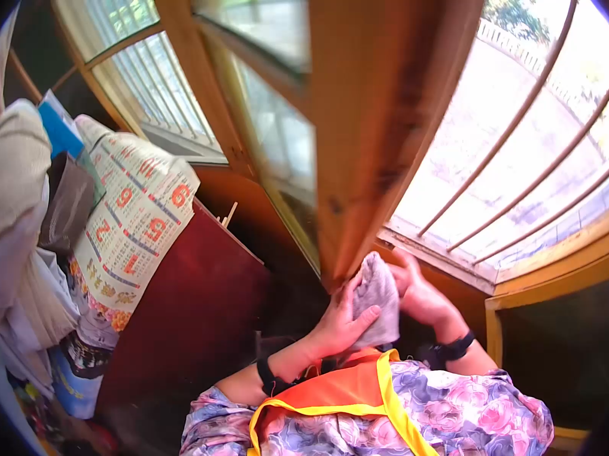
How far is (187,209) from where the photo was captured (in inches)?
12.31

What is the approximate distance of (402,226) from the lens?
65.7 centimetres

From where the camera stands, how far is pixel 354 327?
31.9 centimetres

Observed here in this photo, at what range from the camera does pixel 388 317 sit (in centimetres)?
31.0

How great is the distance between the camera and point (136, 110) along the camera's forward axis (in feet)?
2.98

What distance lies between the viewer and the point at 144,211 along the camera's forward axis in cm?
24.5

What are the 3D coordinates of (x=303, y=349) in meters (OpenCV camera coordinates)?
(-0.001, 0.181, 0.312)

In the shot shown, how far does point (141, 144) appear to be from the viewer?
299 millimetres

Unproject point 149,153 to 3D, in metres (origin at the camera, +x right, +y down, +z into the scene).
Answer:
(-0.236, -0.110, 0.286)

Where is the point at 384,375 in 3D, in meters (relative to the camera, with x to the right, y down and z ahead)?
(0.098, 0.185, 0.236)

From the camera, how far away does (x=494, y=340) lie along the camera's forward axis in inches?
18.37

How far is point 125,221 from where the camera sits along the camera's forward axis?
0.24m
